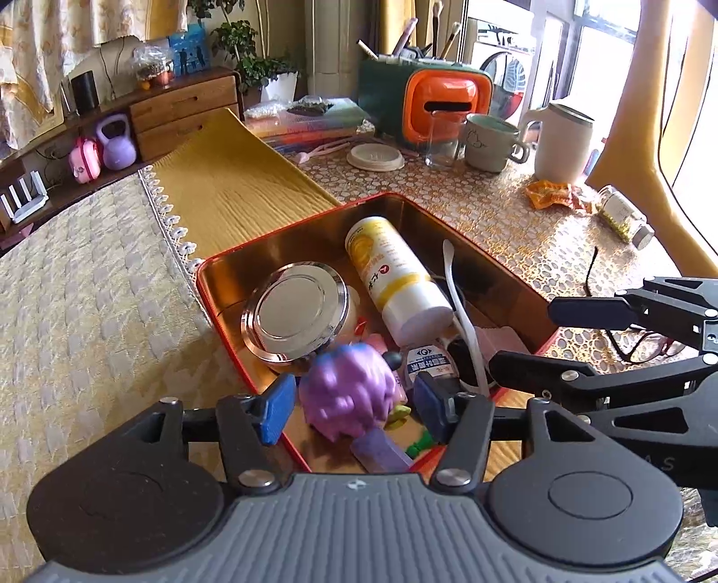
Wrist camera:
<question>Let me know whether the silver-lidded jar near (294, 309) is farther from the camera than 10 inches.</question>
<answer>no</answer>
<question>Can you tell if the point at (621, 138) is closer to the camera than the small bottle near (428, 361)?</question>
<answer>no</answer>
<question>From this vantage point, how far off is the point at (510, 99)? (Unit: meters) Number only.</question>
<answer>1.699</answer>
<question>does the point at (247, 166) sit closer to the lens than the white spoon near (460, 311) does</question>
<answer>no</answer>
